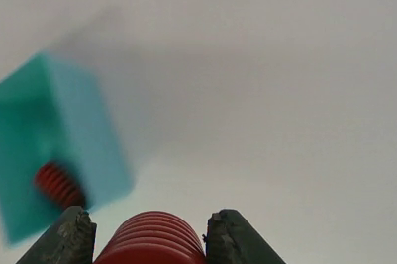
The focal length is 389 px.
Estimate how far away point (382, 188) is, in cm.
26.3
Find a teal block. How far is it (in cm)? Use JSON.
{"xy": [55, 139], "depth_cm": 40.5}
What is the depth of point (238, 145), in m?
0.314
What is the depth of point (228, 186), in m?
0.315
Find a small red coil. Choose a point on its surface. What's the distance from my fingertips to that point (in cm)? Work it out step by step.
Where the fingertips would meet: pixel (143, 229), depth ≈ 9.6 cm
Small red coil: pixel (58, 185), depth ≈ 36.3 cm
Ahead = object depth − fingertip depth = 36.3 − 9.6 = 26.7 cm
Right of the fingertips ≈ -7.9 cm
Down from the fingertips ≈ 5.1 cm
Straight-line distance = √(ahead² + right² + down²) = √(26.7² + (-7.9)² + 5.1²) = 28.3 cm
